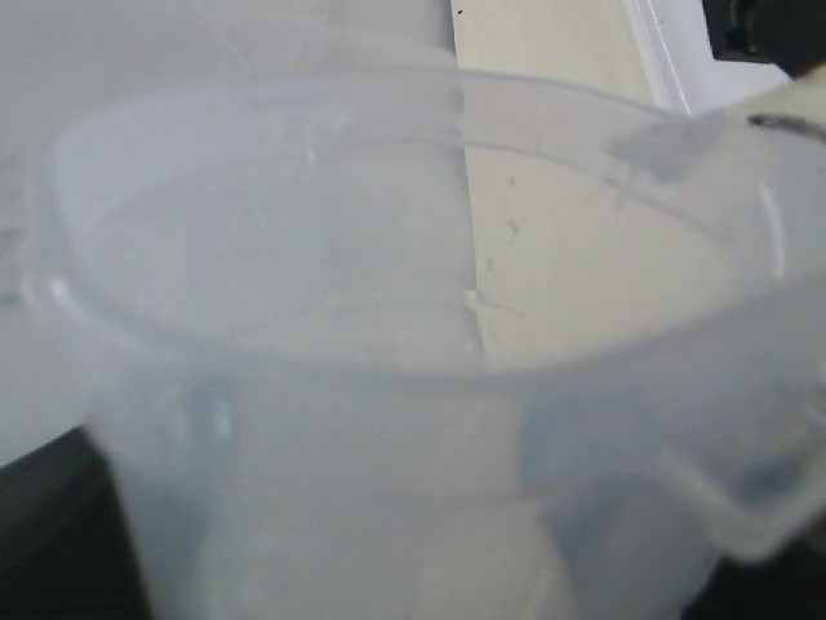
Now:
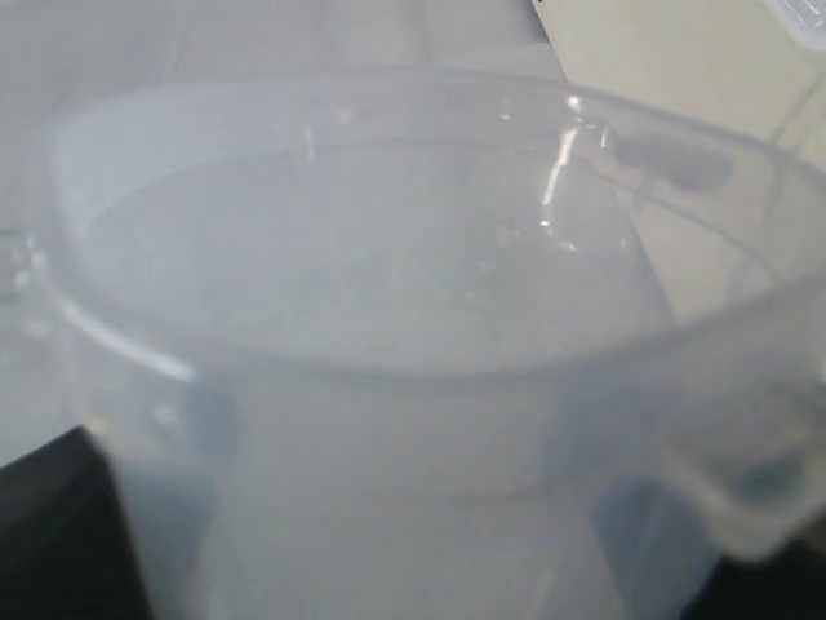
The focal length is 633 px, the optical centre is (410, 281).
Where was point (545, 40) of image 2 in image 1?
[452, 51]
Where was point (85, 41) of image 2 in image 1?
out of view
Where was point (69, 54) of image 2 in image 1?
out of view
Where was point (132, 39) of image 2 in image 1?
out of view
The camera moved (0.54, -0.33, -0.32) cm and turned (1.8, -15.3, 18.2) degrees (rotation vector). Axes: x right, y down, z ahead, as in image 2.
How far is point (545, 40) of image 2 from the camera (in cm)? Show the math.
In image 1: (452, 51)
Lens distortion: small
Without the rotation = (452, 51) rotated by (-1.8, 15.3, -18.2) degrees = (549, 36)
Parallax in x = 549 - 545 = 4 px, too small to triangulate
Estimated depth ≈ 62.2 cm
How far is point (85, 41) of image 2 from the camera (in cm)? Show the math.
In image 1: out of view, so can't triangulate
Estimated depth ≈ 66.9 cm
